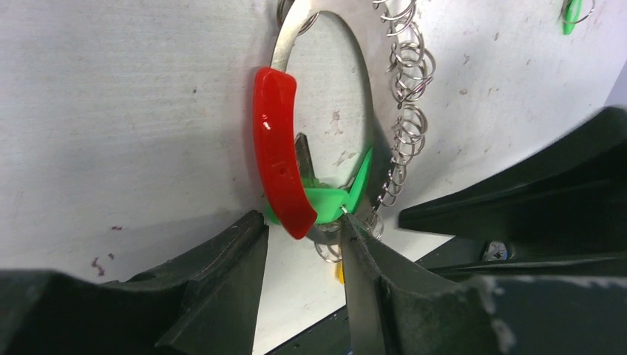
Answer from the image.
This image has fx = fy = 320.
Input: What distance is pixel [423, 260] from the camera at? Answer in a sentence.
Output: Relative to the camera, pixel [423, 260] sits at a depth of 31.1cm.
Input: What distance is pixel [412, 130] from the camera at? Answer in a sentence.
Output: Relative to the camera, pixel [412, 130] sits at a depth of 20.3cm.
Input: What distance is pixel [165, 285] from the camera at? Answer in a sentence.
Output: Relative to the camera, pixel [165, 285] sits at a depth of 6.2cm.
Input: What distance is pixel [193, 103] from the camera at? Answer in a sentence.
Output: Relative to the camera, pixel [193, 103] sits at a depth of 11.2cm.
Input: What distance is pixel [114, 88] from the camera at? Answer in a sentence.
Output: Relative to the camera, pixel [114, 88] sits at a depth of 9.5cm.
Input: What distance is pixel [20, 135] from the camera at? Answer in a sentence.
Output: Relative to the camera, pixel [20, 135] sits at a depth of 8.6cm.
